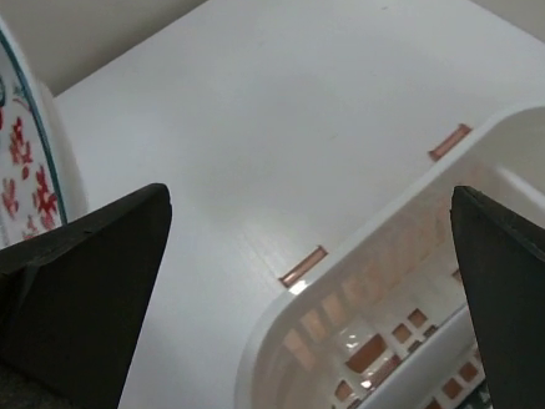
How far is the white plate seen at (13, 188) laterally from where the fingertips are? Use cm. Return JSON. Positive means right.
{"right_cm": -15.0}

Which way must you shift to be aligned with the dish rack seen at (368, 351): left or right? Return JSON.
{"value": "right"}

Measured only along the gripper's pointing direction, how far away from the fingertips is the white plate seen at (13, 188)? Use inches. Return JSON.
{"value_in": 2.0}

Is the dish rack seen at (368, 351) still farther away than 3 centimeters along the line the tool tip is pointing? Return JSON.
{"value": true}

